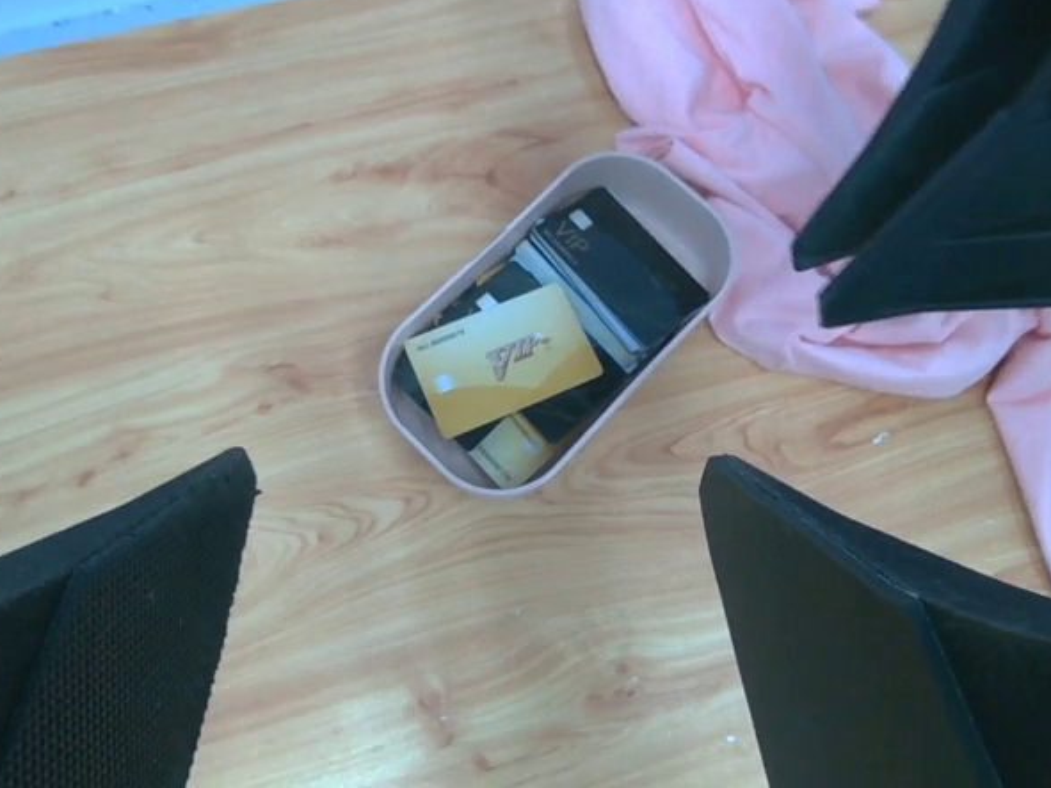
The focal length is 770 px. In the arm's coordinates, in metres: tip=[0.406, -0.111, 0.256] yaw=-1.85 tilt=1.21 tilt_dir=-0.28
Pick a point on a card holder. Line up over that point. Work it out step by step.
Card holder: at (678, 217)
Spot straight below the gripper: (489, 569)
Offset right in the image ≈ 0.098 m
Offset up in the image ≈ 0.181 m
Image right, in the arm's axes = (cos(yaw), sin(yaw)) = (cos(-1.85), sin(-1.85)) = (-0.276, -0.961)
Image up, in the arm's axes = (-sin(yaw), cos(yaw)) = (0.961, -0.276)
Move = offset right × image right + offset up × image up = 0.098 × (-0.276, -0.961) + 0.181 × (0.961, -0.276) = (0.147, -0.144) m
New position = tip + move = (0.406, -0.111) + (0.147, -0.144) = (0.553, -0.255) m
Distance to move = √(0.147² + (-0.144)²) = 0.206 m
Lined up to begin with (within 0.02 m)? 0.206 ≥ 0.02, so no
